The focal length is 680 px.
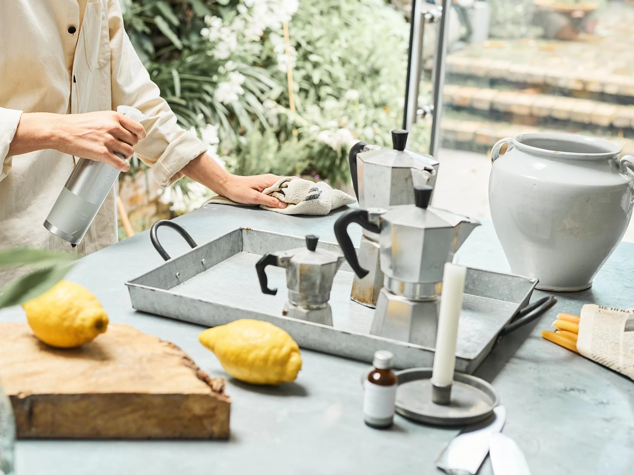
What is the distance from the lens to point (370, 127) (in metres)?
4.30

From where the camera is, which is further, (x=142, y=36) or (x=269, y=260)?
(x=142, y=36)

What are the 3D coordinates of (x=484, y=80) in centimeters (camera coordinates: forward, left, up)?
(400, -99, 93)

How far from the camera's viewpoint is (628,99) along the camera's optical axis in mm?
3893

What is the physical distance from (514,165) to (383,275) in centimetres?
32

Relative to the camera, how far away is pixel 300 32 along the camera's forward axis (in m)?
4.19

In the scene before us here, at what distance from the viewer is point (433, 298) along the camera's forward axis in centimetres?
100

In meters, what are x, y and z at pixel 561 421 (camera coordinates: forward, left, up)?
(0.87, -0.31, -0.24)

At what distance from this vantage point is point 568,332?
1082mm

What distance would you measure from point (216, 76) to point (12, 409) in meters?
3.01

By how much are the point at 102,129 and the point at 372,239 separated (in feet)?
1.88

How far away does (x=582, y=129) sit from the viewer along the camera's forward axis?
4.04 meters

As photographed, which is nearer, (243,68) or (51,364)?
(51,364)

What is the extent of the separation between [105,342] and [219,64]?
9.48ft

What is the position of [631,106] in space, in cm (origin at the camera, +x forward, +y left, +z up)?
(390, -182, 76)

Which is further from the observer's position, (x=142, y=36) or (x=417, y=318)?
(x=142, y=36)

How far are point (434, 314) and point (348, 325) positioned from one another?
0.19 m

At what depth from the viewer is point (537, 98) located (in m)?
4.02

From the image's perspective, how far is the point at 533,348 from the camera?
1070 mm

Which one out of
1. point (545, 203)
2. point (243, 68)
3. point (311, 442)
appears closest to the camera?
point (311, 442)

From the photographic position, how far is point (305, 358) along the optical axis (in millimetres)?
1000

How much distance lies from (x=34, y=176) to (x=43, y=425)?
928mm

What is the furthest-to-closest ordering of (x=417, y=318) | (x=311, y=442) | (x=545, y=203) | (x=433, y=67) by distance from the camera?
(x=433, y=67) → (x=545, y=203) → (x=417, y=318) → (x=311, y=442)
